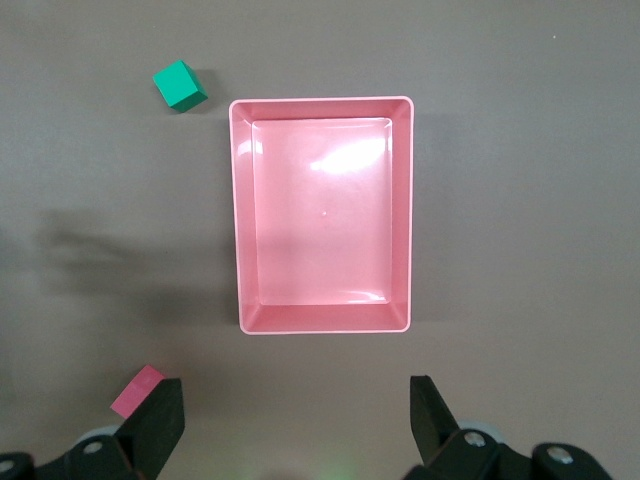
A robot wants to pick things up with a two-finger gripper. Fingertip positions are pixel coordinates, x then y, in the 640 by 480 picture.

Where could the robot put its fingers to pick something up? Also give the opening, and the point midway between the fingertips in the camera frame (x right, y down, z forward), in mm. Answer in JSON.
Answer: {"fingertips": [[172, 114], [196, 64]], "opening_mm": 81, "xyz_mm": [-205, -226, 573]}

